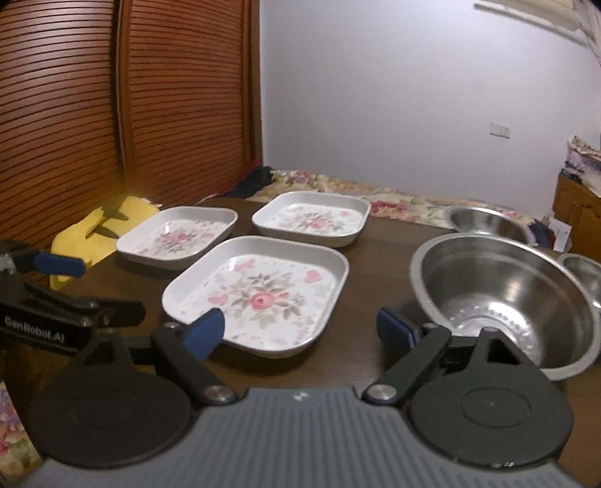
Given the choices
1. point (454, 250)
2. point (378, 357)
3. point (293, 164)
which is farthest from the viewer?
point (293, 164)

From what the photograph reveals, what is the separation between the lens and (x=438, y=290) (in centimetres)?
21.6

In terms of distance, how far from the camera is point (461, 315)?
211mm

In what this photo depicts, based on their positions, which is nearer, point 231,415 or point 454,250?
point 231,415

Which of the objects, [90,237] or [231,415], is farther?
[90,237]

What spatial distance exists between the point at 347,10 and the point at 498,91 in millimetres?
1275

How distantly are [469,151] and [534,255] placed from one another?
193.1cm

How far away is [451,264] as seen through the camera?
0.221 meters

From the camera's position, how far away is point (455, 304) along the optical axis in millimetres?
222

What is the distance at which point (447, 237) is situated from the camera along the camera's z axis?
220 mm

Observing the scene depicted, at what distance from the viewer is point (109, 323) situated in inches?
4.62

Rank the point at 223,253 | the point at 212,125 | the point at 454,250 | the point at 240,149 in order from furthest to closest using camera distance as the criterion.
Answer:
the point at 240,149 > the point at 212,125 > the point at 223,253 > the point at 454,250

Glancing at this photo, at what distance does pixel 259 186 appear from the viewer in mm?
1261

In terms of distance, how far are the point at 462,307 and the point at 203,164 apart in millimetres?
1092

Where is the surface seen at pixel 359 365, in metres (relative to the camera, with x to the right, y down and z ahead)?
(0.039, 0.081, 0.176)

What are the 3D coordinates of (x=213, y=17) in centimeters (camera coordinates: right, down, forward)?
(-37.7, -97.5, 83.0)

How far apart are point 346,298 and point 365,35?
7.019ft

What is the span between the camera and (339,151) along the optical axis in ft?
6.864

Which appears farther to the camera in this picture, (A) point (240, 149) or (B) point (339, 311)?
(A) point (240, 149)

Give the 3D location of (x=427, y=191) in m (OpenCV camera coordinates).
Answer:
(0.958, -0.428, 1.949)

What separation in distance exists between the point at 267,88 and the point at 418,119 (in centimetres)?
125.6

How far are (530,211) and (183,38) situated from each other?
8.089 ft

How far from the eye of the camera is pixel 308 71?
1871 mm
